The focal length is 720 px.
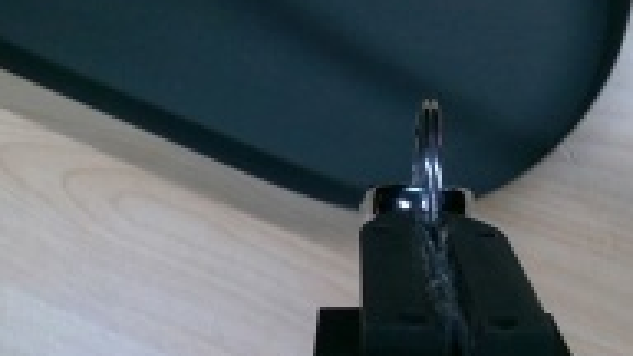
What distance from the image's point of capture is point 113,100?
0.918 ft

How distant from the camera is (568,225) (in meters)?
0.25

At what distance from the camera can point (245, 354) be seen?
26.3 cm

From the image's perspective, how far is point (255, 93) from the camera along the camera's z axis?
0.27m

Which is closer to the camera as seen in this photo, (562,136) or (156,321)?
(562,136)

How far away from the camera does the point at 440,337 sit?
78 millimetres

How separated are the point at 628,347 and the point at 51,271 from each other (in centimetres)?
21.6

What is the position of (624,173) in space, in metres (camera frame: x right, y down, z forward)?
(0.110, -0.002, 0.249)

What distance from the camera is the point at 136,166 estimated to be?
0.910ft

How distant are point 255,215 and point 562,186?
0.11m

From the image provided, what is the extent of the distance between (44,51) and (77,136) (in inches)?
1.38

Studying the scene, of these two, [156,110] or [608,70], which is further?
[156,110]

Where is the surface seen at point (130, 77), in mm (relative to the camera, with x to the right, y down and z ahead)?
(-69, -37, 280)

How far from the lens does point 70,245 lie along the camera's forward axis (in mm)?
278

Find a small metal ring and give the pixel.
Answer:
(430, 149)

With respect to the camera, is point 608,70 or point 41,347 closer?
point 608,70

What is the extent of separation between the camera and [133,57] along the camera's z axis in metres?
0.28

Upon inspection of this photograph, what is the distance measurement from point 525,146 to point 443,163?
0.03 m
